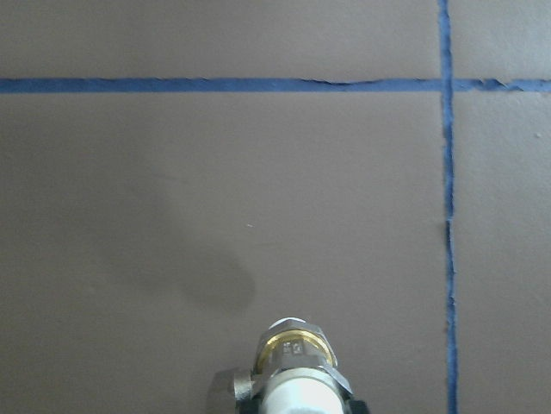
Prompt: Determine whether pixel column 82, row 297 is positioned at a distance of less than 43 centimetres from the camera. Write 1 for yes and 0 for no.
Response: 1

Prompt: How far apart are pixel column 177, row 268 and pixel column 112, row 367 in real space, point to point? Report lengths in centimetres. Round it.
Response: 8

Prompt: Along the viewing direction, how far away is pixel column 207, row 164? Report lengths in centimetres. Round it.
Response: 28

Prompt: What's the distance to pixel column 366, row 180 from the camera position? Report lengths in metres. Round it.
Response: 0.30

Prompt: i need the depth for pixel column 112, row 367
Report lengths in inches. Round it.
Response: 11

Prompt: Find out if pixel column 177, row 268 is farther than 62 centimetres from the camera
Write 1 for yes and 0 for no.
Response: 0

